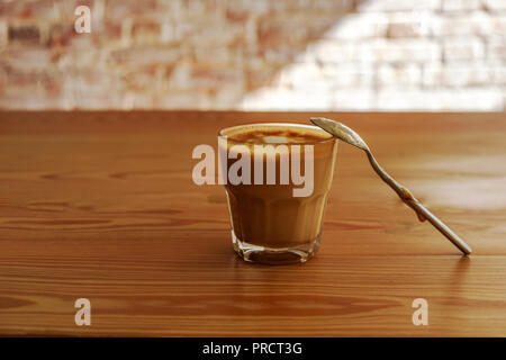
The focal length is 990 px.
- Confirm or deny: the glass of coffee at (x=276, y=188) is wider than 20 centimetres. Yes or no?
- no
- Depth estimate for the metal teaspoon, please. Round it.
- 63 centimetres
- Depth of the glass of coffee at (x=276, y=188) from the viewer? Round it.
- 62 centimetres
- How long is the metal teaspoon, measured along its longest visible side? Round it.
- 13 centimetres
- Let me check the distance from the glass of coffee at (x=276, y=188) to the metal teaspoon at (x=389, y=180). Round it.
- 7 centimetres
